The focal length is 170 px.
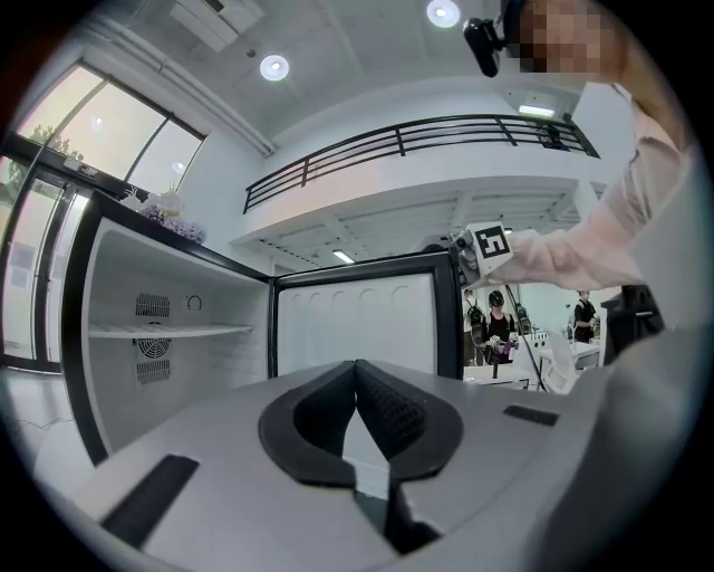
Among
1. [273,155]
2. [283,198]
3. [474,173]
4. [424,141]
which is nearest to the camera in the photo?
[474,173]

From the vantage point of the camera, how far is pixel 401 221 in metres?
2.74

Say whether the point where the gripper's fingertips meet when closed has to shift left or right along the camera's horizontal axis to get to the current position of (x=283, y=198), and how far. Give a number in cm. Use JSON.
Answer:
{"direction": "left", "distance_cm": 109.5}

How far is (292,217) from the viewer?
2181 mm

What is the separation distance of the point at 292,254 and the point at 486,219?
4.29 meters

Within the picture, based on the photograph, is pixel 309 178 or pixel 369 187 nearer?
pixel 369 187

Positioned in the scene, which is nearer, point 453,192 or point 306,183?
point 453,192

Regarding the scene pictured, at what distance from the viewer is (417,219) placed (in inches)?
104.17

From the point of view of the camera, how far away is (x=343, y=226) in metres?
2.80

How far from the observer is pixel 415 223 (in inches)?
110.18

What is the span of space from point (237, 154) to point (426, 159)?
378.9 centimetres

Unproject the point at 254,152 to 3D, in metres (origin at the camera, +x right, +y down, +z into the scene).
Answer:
(-2.381, -3.052, 3.049)

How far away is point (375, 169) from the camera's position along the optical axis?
1.76 metres

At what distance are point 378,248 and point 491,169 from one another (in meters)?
2.76

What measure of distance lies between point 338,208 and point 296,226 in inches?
35.09

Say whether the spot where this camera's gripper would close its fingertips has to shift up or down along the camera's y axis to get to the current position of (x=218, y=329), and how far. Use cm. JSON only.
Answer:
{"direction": "down", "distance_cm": 5.0}

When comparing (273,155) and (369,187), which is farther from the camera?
(273,155)

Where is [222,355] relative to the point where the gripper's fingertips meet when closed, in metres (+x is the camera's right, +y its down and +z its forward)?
(-0.382, 0.159, 0.267)

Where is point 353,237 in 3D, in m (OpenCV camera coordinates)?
(-0.042, -0.860, 3.248)

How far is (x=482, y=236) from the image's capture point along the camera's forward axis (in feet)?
0.80

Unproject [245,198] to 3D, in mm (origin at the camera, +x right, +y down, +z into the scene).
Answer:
(-2333, -1766, 3003)

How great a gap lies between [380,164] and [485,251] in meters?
2.00

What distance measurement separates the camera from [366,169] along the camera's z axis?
1812mm

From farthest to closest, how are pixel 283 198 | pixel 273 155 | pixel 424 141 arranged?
pixel 273 155 → pixel 283 198 → pixel 424 141

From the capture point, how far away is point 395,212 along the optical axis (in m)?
2.51

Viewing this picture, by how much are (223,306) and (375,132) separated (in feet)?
9.49

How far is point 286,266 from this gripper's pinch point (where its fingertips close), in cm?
440.6
